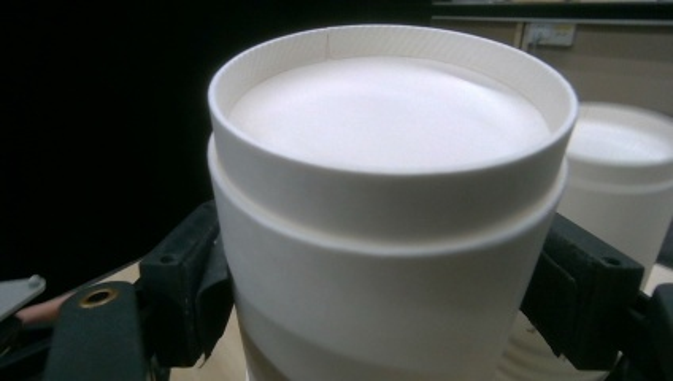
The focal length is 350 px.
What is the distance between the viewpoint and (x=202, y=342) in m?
0.071

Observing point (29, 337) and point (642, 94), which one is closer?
point (29, 337)

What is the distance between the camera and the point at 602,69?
4.207ft

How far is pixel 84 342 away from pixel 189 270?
0.019 meters

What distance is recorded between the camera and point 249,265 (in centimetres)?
5.8

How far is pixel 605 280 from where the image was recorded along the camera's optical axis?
2.55 inches

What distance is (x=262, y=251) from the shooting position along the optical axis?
54 millimetres

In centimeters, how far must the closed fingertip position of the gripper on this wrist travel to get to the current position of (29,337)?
26.2

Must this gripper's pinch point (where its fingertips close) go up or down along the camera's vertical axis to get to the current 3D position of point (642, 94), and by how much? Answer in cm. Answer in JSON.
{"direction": "up", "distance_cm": 35.0}

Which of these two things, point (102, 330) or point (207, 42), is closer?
point (102, 330)

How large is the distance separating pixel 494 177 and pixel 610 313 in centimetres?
4.7

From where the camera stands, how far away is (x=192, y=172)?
0.703m

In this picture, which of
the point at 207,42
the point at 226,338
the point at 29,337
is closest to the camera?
the point at 29,337

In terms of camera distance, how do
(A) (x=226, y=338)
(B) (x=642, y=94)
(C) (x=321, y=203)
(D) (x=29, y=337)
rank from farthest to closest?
(B) (x=642, y=94) > (A) (x=226, y=338) > (D) (x=29, y=337) > (C) (x=321, y=203)

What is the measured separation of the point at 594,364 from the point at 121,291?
9.4 centimetres

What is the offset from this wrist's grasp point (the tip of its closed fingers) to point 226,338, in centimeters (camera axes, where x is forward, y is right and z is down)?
(24.6, -12.3, 14.9)

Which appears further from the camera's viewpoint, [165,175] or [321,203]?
[165,175]

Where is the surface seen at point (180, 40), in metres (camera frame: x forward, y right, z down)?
(0.611, -0.277, -0.267)

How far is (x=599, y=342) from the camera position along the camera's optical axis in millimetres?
69

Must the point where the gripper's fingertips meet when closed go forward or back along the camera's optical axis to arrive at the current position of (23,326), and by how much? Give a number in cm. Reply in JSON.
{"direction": "forward", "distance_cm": 11.9}

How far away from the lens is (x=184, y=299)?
66mm

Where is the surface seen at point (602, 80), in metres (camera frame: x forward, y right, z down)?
(1.292, 1.006, -0.416)

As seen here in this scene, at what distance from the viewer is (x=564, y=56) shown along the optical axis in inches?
53.55

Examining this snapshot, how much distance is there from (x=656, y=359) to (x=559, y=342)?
0.65 inches

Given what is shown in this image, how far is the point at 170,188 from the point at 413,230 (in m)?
0.720

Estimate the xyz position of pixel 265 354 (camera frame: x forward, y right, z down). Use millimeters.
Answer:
(69, -14, 33)

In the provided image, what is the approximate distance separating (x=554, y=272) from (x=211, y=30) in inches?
27.78
